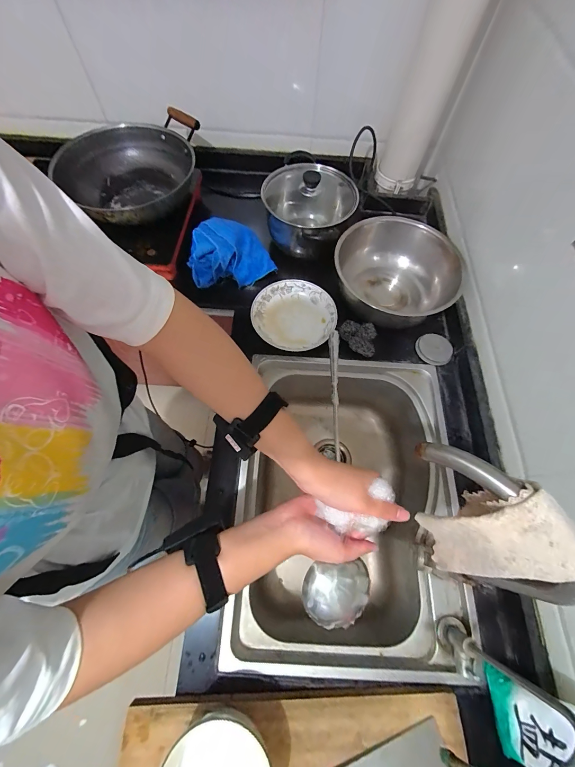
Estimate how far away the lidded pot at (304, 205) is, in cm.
67.4
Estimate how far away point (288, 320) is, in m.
0.64
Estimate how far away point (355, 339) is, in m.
0.62
